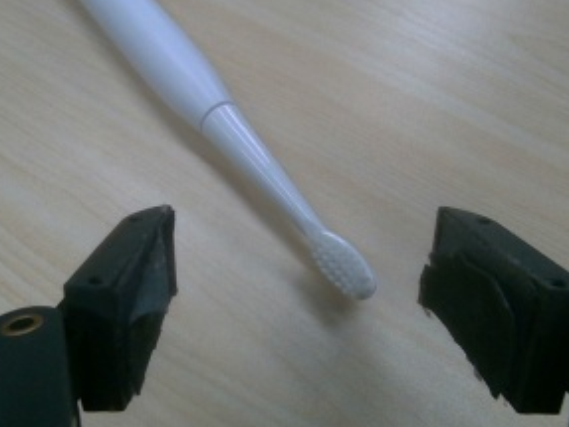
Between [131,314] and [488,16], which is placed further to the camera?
[488,16]

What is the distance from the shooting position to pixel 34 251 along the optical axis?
0.142m

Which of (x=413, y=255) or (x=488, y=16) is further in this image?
(x=488, y=16)

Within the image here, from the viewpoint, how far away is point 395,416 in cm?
13.0

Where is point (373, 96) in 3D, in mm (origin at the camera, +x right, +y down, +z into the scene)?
(38, -51, 188)

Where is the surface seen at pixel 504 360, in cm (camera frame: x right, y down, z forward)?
(3.8, 2.5, 7.6)

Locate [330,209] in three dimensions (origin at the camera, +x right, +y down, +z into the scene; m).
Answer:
(0.016, -0.002, 0.160)

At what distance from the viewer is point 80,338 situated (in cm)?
6.5

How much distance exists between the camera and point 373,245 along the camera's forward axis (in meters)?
0.155

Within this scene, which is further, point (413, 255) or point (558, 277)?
point (413, 255)

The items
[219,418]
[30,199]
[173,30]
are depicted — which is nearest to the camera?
[219,418]

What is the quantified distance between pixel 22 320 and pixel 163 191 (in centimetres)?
9.8

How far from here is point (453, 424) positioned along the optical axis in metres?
0.130

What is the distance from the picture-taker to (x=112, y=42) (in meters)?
0.189

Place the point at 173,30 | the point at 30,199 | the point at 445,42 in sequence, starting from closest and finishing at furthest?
the point at 30,199 → the point at 173,30 → the point at 445,42

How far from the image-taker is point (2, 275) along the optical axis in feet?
0.449

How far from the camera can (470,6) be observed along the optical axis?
8.77 inches

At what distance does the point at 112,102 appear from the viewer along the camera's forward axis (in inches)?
6.84

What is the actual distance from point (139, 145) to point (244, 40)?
0.073m

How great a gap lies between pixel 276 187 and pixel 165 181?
0.042 meters

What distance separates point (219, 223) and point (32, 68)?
11.1 centimetres

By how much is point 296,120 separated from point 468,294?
0.111 metres

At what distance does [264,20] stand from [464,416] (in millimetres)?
181
